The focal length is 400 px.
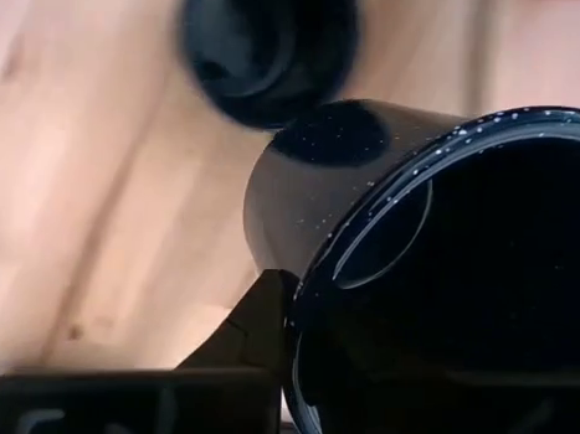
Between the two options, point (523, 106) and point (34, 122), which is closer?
point (34, 122)

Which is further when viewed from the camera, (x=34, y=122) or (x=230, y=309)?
(x=230, y=309)

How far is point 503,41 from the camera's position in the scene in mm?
379

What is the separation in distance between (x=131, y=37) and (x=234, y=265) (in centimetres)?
19.5

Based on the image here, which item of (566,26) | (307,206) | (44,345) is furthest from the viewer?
(566,26)

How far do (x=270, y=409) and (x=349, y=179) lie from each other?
0.268 ft

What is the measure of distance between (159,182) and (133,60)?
0.087 m

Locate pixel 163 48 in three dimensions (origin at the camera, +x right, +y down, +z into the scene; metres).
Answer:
(-0.085, -0.113, 0.264)

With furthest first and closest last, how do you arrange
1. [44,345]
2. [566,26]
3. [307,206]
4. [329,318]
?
1. [566,26]
2. [44,345]
3. [307,206]
4. [329,318]

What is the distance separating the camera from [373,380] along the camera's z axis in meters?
0.062

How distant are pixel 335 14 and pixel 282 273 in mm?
256

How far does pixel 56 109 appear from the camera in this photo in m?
0.251

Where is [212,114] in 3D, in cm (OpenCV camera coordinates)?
(-5.7, -7.6, 29.4)

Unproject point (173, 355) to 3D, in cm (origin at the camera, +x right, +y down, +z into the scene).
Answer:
(-10.8, 12.7, 36.2)

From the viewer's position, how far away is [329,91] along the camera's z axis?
315mm

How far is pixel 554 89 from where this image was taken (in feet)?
1.404

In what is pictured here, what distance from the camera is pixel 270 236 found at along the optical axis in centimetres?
14.2

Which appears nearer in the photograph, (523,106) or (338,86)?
(338,86)

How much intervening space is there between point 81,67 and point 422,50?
26.9 centimetres

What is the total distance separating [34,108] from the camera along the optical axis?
247 mm

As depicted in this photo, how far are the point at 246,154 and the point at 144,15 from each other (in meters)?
0.119

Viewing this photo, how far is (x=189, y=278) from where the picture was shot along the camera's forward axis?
0.338 meters

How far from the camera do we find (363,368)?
0.216 ft
